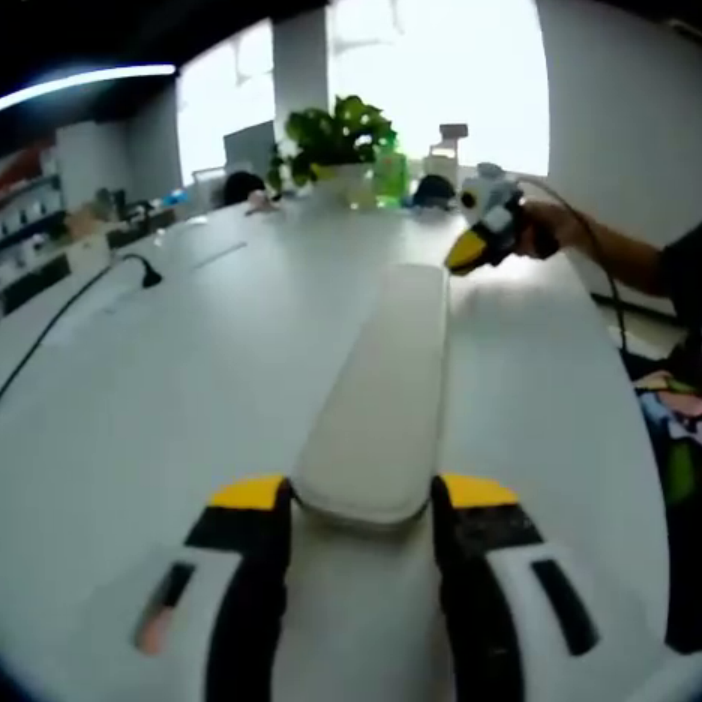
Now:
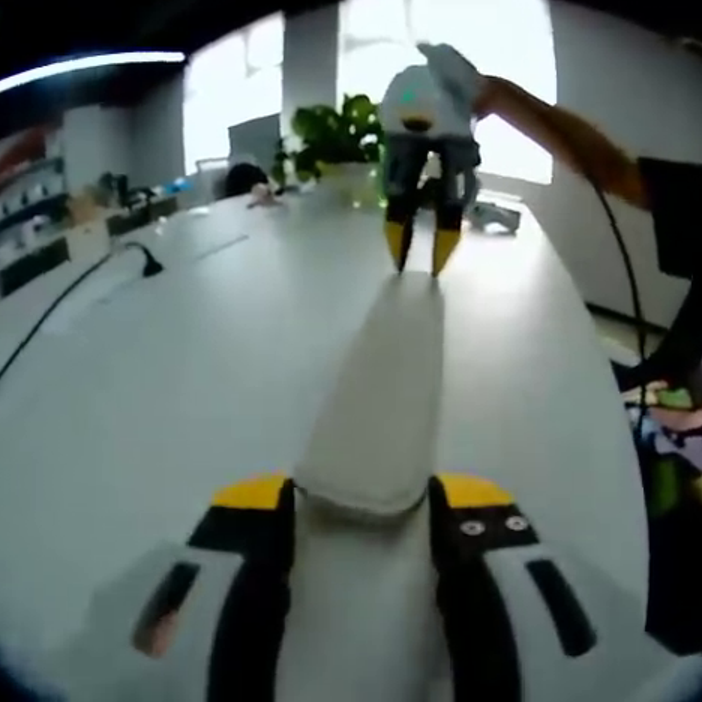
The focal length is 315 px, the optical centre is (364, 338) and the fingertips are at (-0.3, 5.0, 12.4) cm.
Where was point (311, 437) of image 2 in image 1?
[308, 435]
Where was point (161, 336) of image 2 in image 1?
[160, 344]
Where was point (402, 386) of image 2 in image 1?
[404, 382]
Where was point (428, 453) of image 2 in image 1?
[431, 453]
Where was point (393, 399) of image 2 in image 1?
[395, 396]
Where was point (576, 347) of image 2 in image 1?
[583, 339]
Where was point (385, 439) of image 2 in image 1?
[386, 438]
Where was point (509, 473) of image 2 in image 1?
[517, 470]
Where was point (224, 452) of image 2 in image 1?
[222, 453]
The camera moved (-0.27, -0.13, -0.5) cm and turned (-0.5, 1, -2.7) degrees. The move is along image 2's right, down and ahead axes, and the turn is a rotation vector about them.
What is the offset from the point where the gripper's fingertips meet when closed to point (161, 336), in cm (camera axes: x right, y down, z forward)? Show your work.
In image 1: (160, 344)
Lens distortion: too large to triangulate
Depth by eye ≈ 25.3 cm
Right of the camera ≈ -19.2 cm
Down from the camera ≈ -0.2 cm
Offset = (right, down, depth) - fingertips = (-19.2, -0.2, 25.3) - (-0.3, 5.0, 12.4) = (-18.9, -5.2, 12.9) cm
Would closing now pinch that exact spot? no
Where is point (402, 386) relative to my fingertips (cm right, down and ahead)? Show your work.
In image 1: (404, 382)
Lens distortion: small
Without the rotation = (404, 382) rotated by (0.5, -1, 2.7) degrees = (396, 381)
Disparity in x = 396 - 402 = -6 px, too small to triangulate
Depth by eye ≈ 16.4 cm
Right of the camera = (x - centre x) × depth / focal length = (402 - 364) × 16.4 / 315 = 2.0 cm
Down from the camera = (y - centre y) × depth / focal length = (386 - 338) × 16.4 / 315 = 2.5 cm
Offset = (right, down, depth) - fingertips = (2.0, 2.5, 16.4) - (-0.3, 5.0, 12.4) = (2.3, -2.5, 4.0) cm
Would closing now pinch that exact spot? no
